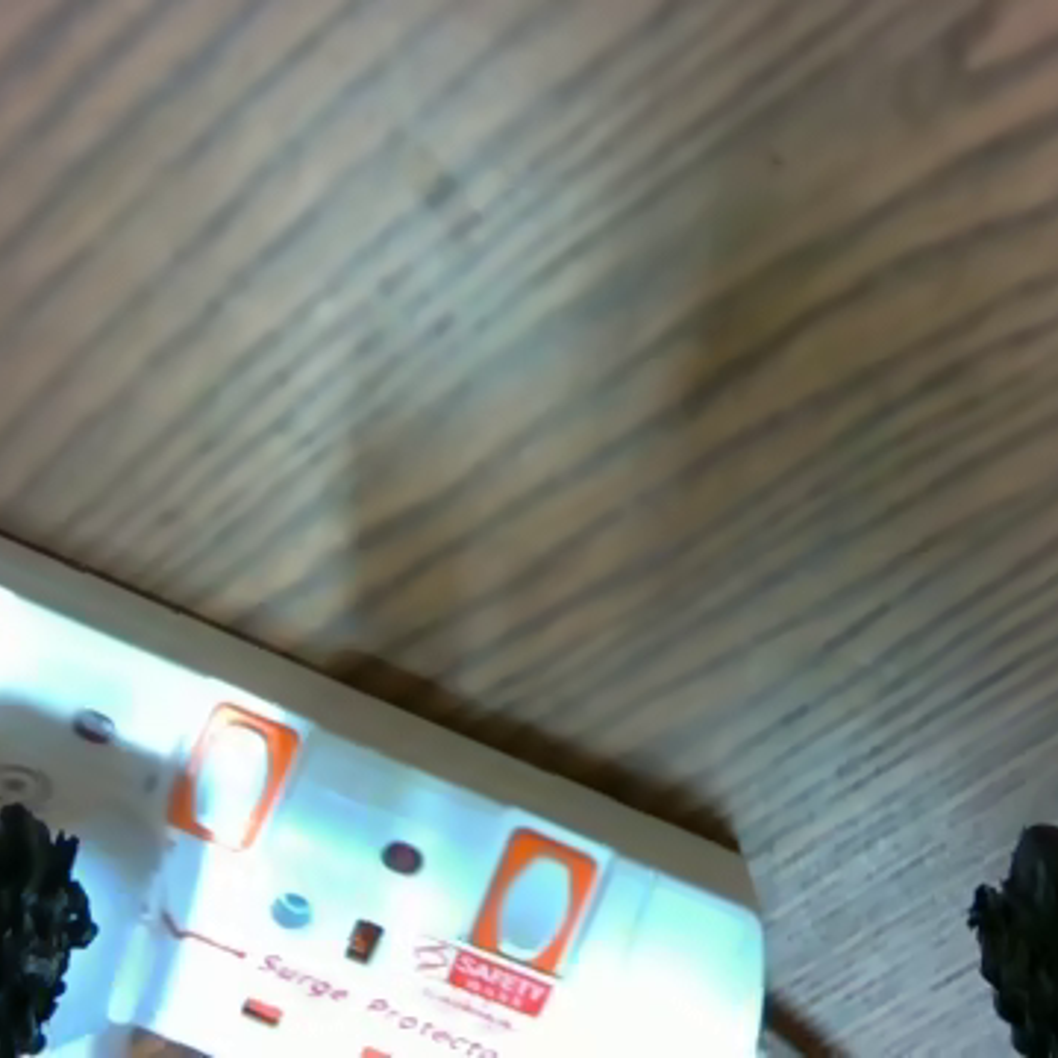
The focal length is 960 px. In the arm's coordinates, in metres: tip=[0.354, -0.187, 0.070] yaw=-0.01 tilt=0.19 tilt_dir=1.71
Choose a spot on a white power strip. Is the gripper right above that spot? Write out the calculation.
White power strip: at (374, 894)
Where the gripper would land: (561, 615)
Error right in the picture ≈ -0.030 m
Error up in the picture ≈ -0.039 m
Picture right, in the arm's axes = (cos(yaw), sin(yaw)) = (cos(-0.01), sin(-0.01)) = (1.000, -0.010)
Picture up, in the arm's axes = (-sin(yaw), cos(yaw)) = (0.010, 1.000)
Move = error right × picture right + error up × picture up = -0.030 × (1.000, -0.010) + (-0.039) × (0.010, 1.000) = (-0.030, -0.039) m
Goal = tip + move = (0.354, -0.187) + (-0.030, -0.039) = (0.324, -0.226) m
Distance to move = √((-0.030)² + (-0.039)²) = 0.049 m
Lined up (within 0.02 m)? 0.049 ≥ 0.02, so no
